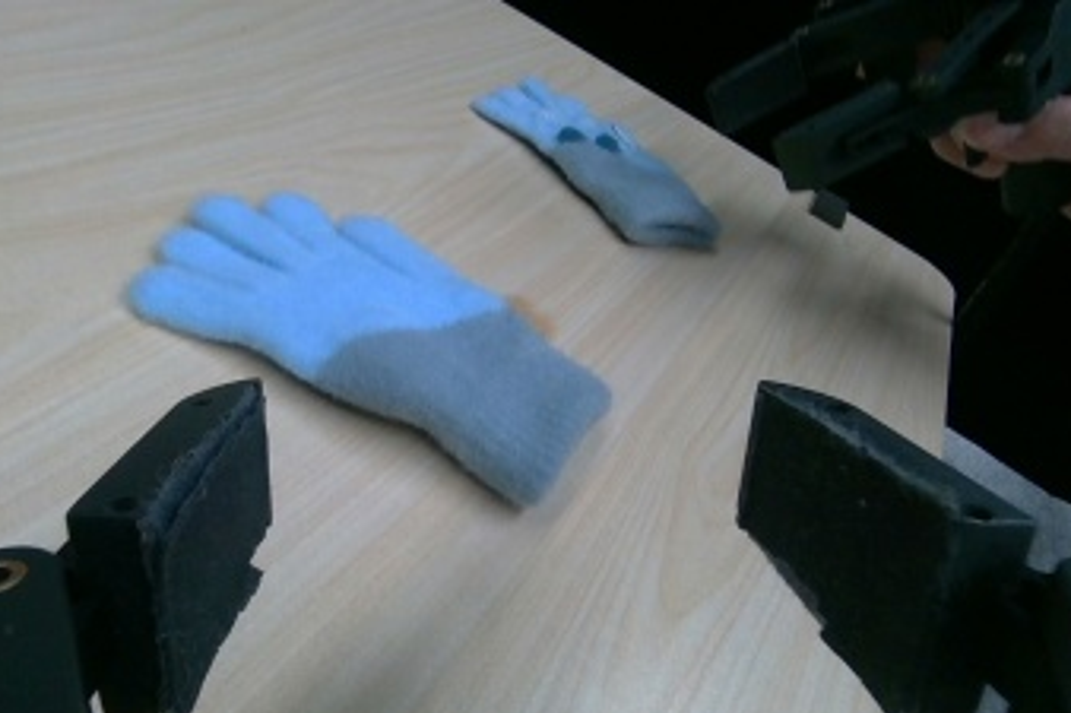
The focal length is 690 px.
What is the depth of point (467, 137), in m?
0.317
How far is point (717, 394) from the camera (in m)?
0.245
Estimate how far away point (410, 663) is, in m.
0.143
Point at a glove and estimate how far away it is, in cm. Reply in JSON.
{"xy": [327, 293], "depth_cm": 19.7}
